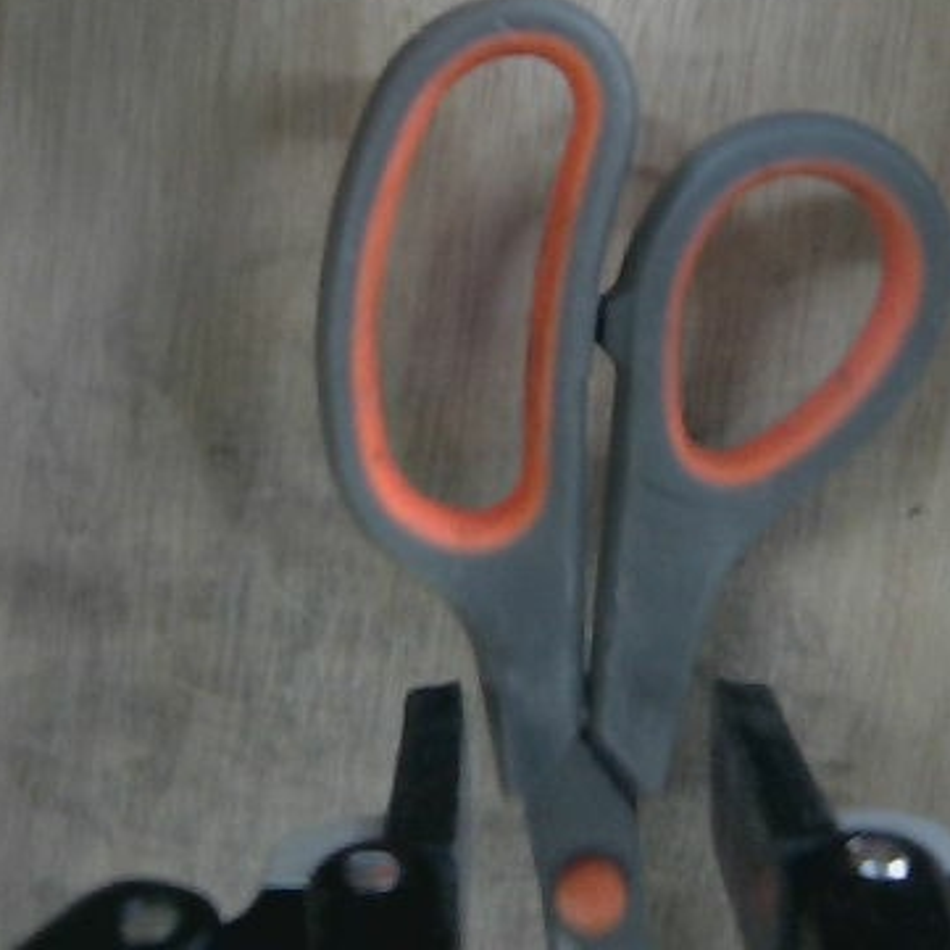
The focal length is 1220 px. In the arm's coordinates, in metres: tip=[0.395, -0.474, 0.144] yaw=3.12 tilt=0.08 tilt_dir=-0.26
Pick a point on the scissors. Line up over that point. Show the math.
Scissors: pixel (582, 732)
Where the gripper would land: (588, 751)
Gap right in the image ≈ 0.000 m
Gap up in the image ≈ 0.002 m
Image right, in the arm's axes = (cos(yaw), sin(yaw)) = (cos(3.12), sin(3.12)) = (-1.000, 0.022)
Image up, in the arm's axes = (-sin(yaw), cos(yaw)) = (-0.022, -1.000)
Move = gap right * image right + gap up * image up = 0.000 * (-1.000, 0.022) + 0.002 * (-0.022, -1.000) = (0.000, -0.002) m
Goal = tip + move = (0.395, -0.474) + (0.000, -0.002) = (0.395, -0.476) m
Length of the move = sqrt(0.000^2 + (-0.002)^2) = 0.002 m
Lined up already (within 0.02 m)? 0.002 < 0.02, so yes
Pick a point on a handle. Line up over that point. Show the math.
Handle: pixel (506, 556)
Where the gripper would land: (588, 751)
Gap right in the image ≈ -0.010 m
Gap up in the image ≈ 0.028 m
Image right, in the arm's axes = (cos(yaw), sin(yaw)) = (cos(3.12), sin(3.12)) = (-1.000, 0.022)
Image up, in the arm's axes = (-sin(yaw), cos(yaw)) = (-0.022, -1.000)
Move = gap right * image right + gap up * image up = -0.010 * (-1.000, 0.022) + 0.028 * (-0.022, -1.000) = (0.009, -0.028) m
Goal = tip + move = (0.395, -0.474) + (0.009, -0.028) = (0.404, -0.502) m
Length of the move = sqrt(0.009^2 + (-0.028)^2) = 0.029 m
Lined up already (within 0.02 m)? 0.029 >= 0.02, so no
